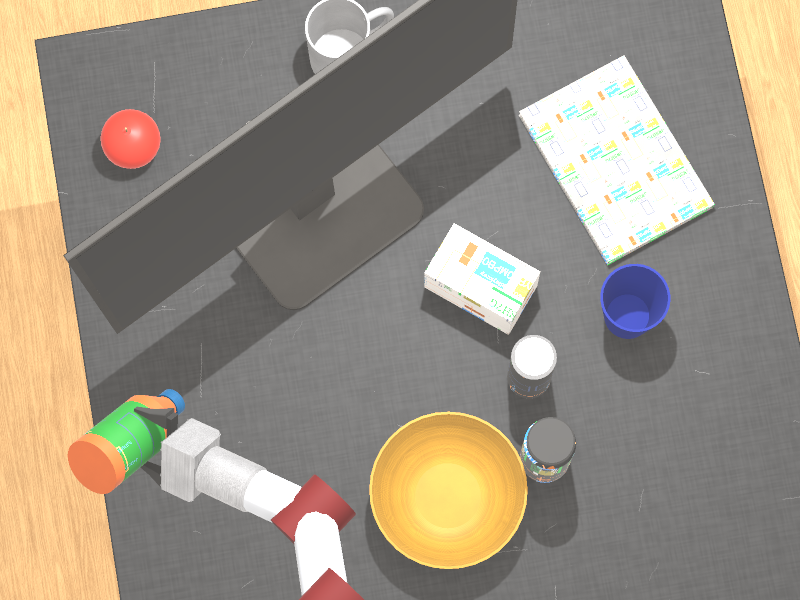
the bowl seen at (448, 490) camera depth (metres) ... 2.61
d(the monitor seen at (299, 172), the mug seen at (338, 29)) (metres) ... 0.34
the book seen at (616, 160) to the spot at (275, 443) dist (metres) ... 0.55
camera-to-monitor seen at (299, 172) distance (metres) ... 2.46
